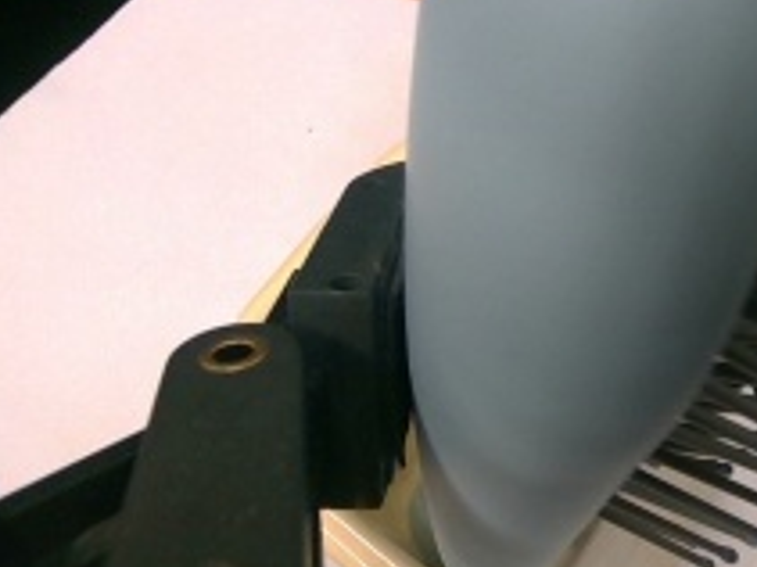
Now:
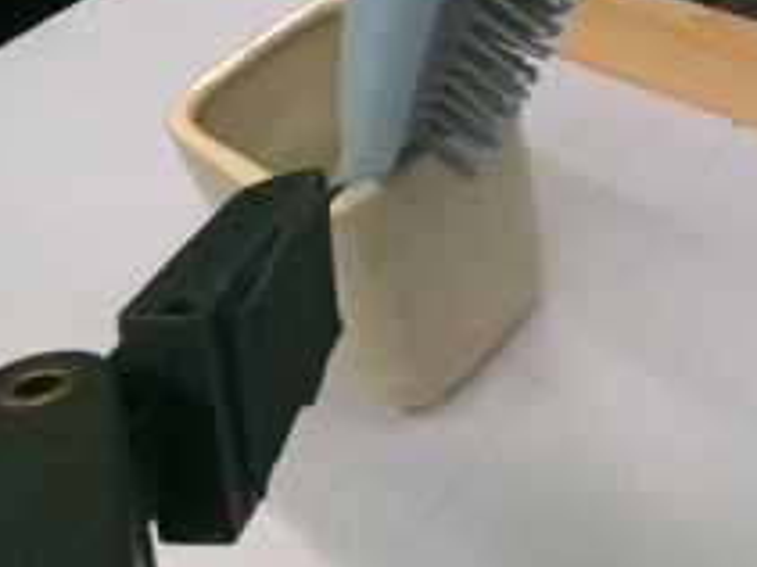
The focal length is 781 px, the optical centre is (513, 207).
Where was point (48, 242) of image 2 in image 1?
[85, 395]
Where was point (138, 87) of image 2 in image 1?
[163, 165]
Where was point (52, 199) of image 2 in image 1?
[82, 332]
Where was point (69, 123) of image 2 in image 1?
[91, 221]
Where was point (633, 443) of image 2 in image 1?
out of view
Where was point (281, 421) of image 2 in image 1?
on the gripper
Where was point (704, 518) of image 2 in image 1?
out of view
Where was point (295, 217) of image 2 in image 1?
on the gripper
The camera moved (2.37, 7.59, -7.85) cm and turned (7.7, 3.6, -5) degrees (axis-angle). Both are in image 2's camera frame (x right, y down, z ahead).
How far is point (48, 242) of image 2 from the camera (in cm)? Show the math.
Same point in image 1: (85, 395)
Lens distortion: small
Without the rotation = (85, 395) rotated by (-7.7, -3.6, 5) degrees = (-21, 476)
Disparity in y = 476 − 242 = 234 px
Pixels from centre = 476 − 207 = 269 px
Depth = (focal length × move down − pixels from centre × move ahead) / disparity = (781 × 7.59 − 269 × (-7.85)) / 234 = (5927.79 − (-2111.65)) / 234 = 8039.44 / 234 = 34.4 cm
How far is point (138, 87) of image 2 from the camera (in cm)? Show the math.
Same point in image 1: (163, 165)
Lens distortion: small
Without the rotation = (163, 165) rotated by (-7.7, -3.6, 5) degrees = (103, 237)
Disparity in y = 237 − 87 = 150 px
Pixels from centre = 237 − 207 = 30 px
Depth = (focal length × move down − pixels from centre × move ahead) / disparity = (781 × 7.59 − 30 × (-7.85)) / 150 = (5927.79 − (-235.5)) / 150 = 6163.29 / 150 = 41.1 cm
